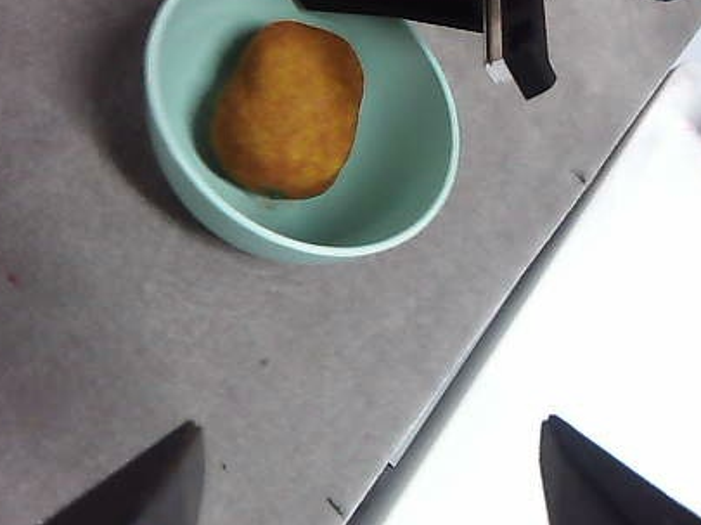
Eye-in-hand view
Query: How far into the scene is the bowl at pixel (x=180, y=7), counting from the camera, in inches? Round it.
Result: 11 inches
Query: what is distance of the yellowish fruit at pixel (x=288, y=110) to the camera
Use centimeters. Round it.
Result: 28 centimeters
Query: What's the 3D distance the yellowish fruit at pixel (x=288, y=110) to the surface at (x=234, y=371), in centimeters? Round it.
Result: 10 centimeters
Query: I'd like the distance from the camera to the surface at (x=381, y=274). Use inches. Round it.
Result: 13 inches
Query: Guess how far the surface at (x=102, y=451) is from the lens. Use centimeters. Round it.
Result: 27 centimeters
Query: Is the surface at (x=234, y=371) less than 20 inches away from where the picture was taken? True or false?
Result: true
